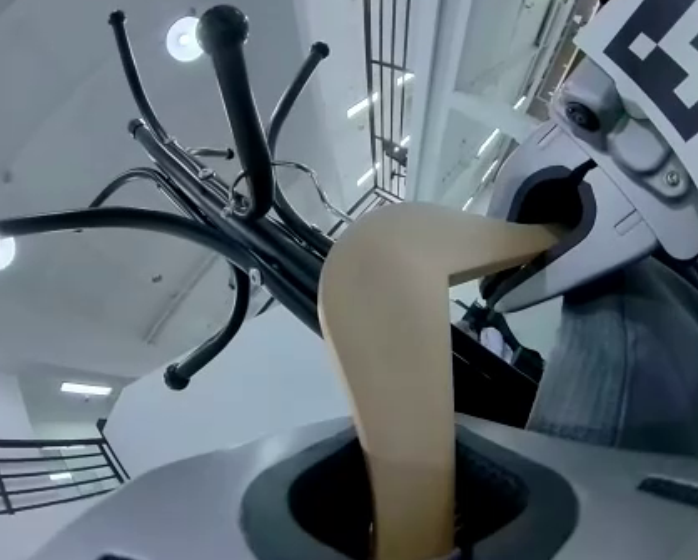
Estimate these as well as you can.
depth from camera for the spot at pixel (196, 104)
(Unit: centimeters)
about 365.2 cm
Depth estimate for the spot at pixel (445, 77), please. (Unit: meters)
about 2.331 m
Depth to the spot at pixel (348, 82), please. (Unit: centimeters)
about 507.9 cm
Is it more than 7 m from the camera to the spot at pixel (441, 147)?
no
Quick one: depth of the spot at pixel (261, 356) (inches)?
about 92.8 in
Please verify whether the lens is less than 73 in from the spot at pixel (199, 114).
no
